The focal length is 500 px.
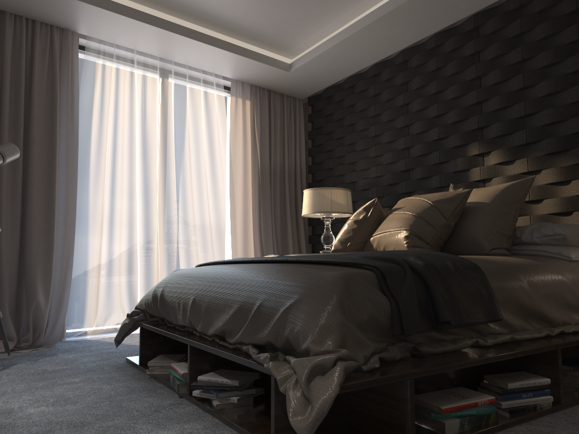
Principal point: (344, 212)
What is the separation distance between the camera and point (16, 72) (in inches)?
148

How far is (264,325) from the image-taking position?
1.73m

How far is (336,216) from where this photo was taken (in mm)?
4694

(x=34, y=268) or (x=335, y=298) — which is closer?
(x=335, y=298)

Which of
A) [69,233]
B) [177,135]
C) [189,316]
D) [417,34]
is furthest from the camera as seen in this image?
[177,135]

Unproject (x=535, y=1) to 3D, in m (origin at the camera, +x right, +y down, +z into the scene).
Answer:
(1.32, -1.45, 3.44)

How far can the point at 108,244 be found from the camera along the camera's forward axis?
4217 mm

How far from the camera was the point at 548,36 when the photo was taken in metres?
3.35

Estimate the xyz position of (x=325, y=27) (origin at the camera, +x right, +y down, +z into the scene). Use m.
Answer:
(-0.16, -1.65, 4.45)

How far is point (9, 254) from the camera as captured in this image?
11.7 ft

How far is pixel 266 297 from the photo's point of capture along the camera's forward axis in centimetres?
180

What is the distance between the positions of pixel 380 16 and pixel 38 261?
316 cm

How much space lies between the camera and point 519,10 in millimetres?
3558

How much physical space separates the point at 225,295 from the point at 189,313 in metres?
0.34

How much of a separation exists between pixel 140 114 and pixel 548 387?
13.2ft

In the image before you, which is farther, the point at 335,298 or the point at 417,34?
the point at 417,34

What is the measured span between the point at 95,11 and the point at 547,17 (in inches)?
129

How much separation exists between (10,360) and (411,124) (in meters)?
3.42

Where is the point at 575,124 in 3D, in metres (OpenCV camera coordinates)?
(1.46, -0.55, 3.14)

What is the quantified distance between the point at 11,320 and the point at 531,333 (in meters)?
3.41

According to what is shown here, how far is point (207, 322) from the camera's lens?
215 centimetres

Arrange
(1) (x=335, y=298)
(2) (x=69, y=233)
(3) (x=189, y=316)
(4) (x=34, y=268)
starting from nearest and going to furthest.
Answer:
(1) (x=335, y=298)
(3) (x=189, y=316)
(4) (x=34, y=268)
(2) (x=69, y=233)

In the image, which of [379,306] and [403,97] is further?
[403,97]
